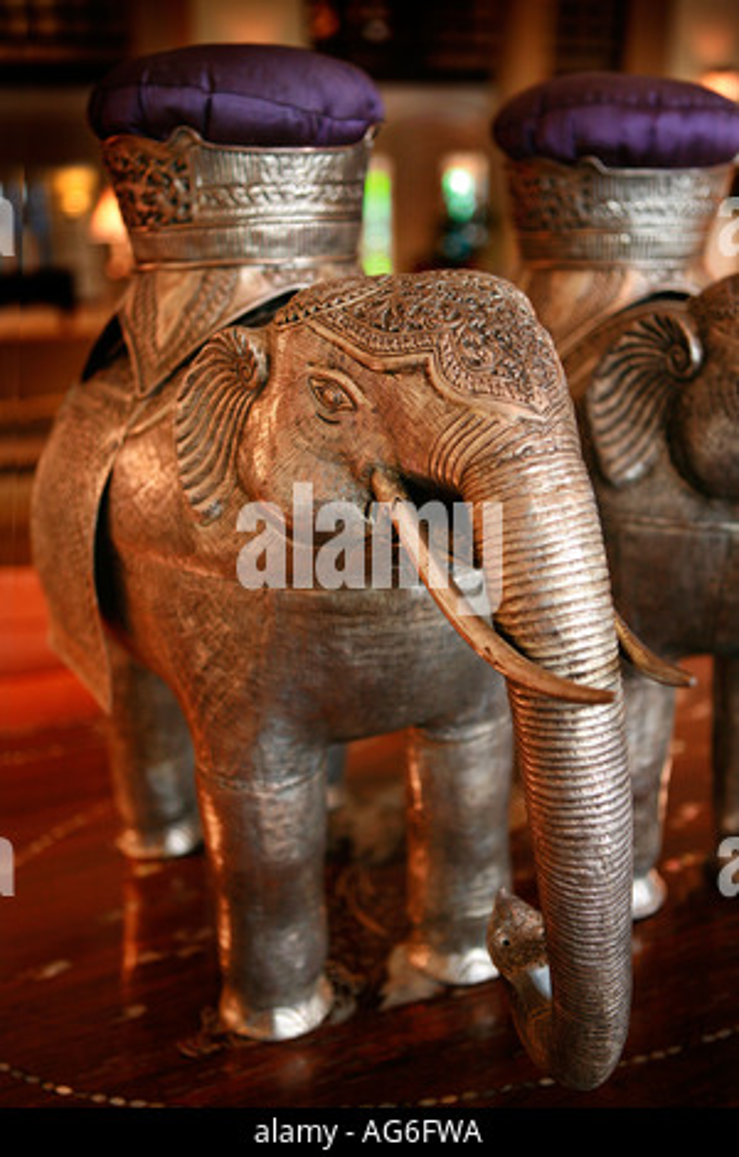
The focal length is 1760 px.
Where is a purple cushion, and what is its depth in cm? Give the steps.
Pixel: (237, 97)
Edges: (92, 94), (380, 99)
Size in pixels = sqrt((380 - 92)^2 + (99 - 94)^2) = 288 px
Physical size ≈ 19.0 cm
Distance = focal length * physical size / size in pixels = 1760 * 19.0 / 288 = 116.1 cm
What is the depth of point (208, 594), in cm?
112.0
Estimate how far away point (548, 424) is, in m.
0.949
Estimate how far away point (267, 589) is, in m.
1.093
